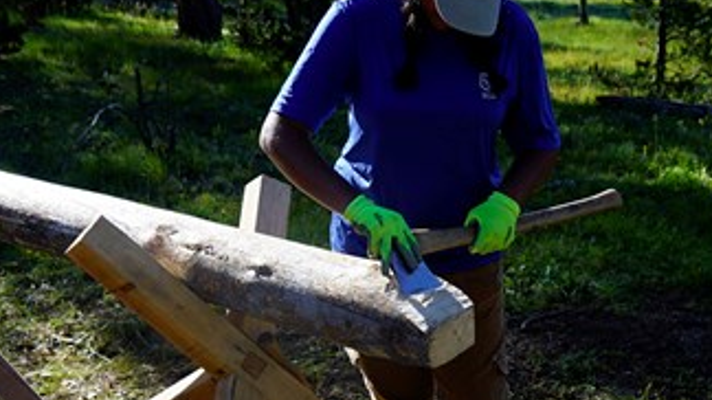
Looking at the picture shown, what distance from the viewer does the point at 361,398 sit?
490 cm

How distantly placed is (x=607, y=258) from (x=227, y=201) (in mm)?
3116

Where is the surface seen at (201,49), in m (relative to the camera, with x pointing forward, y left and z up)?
(15.37, 2.43, 2.35)

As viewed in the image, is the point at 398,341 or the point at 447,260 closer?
the point at 398,341

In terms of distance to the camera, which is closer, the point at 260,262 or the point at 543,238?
the point at 260,262

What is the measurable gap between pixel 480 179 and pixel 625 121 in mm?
9162

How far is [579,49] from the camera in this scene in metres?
27.6

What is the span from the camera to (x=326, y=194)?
9.72 ft

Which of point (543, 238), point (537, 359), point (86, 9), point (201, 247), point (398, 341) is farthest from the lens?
point (86, 9)

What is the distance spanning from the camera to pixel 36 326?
19.1 feet

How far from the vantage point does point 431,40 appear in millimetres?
2970

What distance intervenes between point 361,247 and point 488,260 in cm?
43

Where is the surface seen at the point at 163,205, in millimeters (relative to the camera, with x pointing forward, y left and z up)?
(7670, 1517, -48)

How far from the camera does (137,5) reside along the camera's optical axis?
23673mm

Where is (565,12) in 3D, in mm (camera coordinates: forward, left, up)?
(42427, -9191, 8189)

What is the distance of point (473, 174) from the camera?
10.2ft

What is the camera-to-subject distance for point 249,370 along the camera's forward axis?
2.83m

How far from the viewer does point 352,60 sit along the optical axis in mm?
2999

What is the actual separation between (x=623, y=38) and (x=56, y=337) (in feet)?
93.4

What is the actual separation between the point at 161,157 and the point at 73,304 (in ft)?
9.45

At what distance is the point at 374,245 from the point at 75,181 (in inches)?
239

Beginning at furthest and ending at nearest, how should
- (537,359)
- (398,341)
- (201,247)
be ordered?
(537,359)
(201,247)
(398,341)

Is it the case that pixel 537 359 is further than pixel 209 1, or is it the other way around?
pixel 209 1
